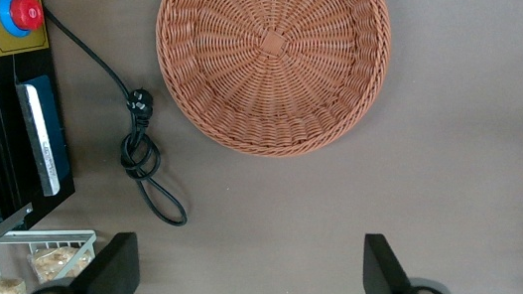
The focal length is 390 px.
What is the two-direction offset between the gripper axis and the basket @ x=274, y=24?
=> Right by 0.003 m, then up by 0.114 m.
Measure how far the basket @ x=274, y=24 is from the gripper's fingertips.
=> 0.384 m.
